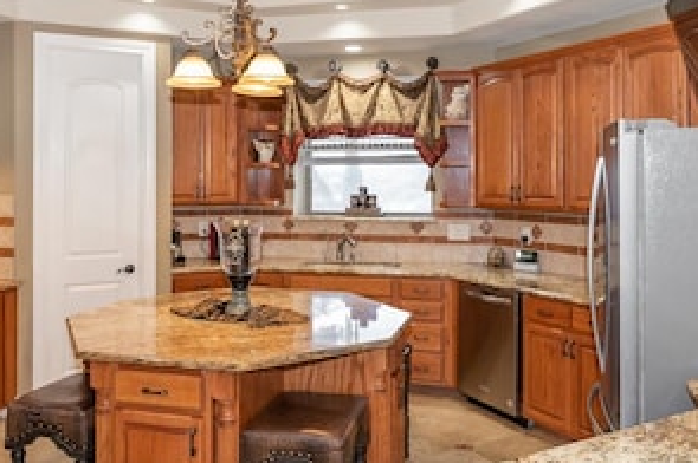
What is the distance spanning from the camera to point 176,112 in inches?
212

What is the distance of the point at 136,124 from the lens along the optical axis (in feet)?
16.2

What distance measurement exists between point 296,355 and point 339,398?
18.9 inches

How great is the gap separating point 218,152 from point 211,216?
0.64 meters

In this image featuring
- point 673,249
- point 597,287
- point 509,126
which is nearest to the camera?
point 673,249

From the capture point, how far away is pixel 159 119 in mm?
5005

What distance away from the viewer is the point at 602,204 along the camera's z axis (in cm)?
278

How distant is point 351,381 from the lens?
320 centimetres

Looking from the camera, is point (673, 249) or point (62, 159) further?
point (62, 159)

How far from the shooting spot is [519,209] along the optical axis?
15.9 feet

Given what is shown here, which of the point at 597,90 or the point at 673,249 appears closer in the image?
the point at 673,249

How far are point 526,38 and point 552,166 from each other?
101 cm

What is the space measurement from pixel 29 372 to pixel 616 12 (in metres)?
4.21

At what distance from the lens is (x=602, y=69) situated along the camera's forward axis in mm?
4178

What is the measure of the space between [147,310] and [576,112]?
270cm

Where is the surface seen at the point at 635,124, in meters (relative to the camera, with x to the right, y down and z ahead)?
(0.98, -0.37, 2.49)

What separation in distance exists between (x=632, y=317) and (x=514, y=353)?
2.03 m

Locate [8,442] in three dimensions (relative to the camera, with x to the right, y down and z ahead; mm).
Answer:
(-1310, 806, 2864)

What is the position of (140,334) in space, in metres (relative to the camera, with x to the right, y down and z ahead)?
(-0.83, 0.40, 2.92)

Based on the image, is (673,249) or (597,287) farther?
(597,287)

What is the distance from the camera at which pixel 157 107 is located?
4.99 meters

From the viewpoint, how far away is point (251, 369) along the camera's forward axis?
8.14 ft

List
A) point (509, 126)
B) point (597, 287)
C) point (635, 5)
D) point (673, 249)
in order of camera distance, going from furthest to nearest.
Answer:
1. point (509, 126)
2. point (635, 5)
3. point (597, 287)
4. point (673, 249)
